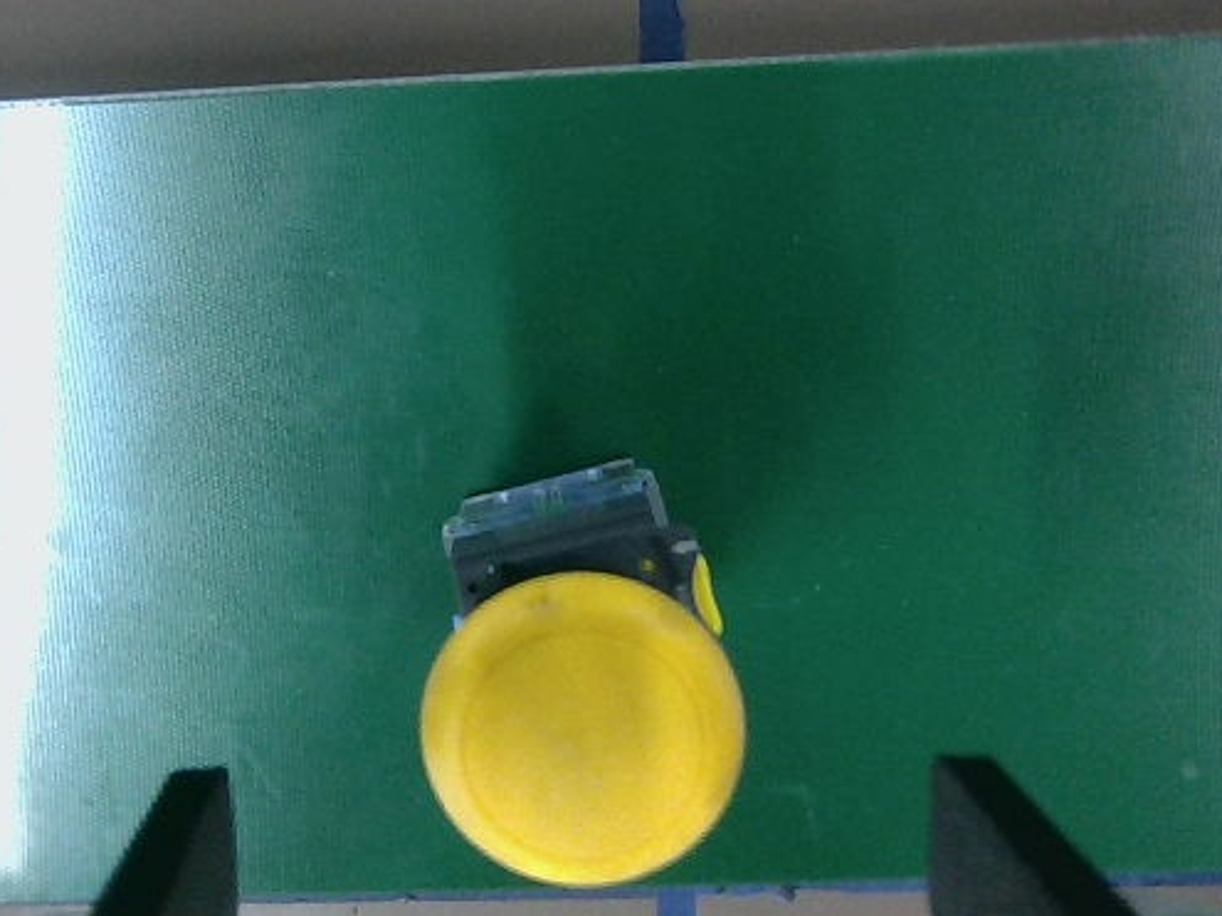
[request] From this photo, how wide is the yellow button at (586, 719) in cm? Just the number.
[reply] 4.3
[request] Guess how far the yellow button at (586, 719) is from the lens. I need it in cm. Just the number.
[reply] 14.8
